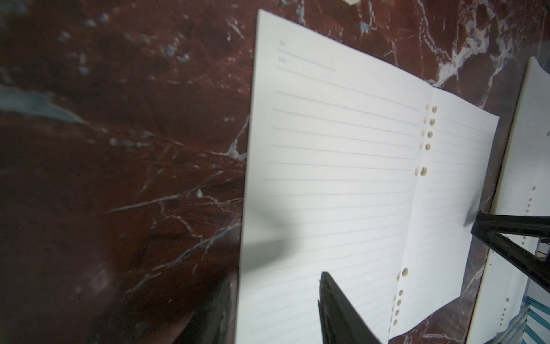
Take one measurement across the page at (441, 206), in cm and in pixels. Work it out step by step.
Real size ≈ 22.0 cm
Endpoints: (416, 324), (465, 101)
Apparent size = sqrt((465 - 416)^2 + (324 - 101)^2) = 228 px
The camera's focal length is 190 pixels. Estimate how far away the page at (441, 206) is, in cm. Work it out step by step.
Distance from the camera = focal length * real size / apparent size = 190 * 22.0 / 228 = 18.3 cm
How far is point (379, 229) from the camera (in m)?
0.150
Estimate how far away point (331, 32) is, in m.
0.104
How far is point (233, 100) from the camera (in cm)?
8.6
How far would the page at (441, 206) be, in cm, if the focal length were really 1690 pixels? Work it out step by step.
Distance from the camera = focal length * real size / apparent size = 1690 * 22.0 / 228 = 163.1 cm
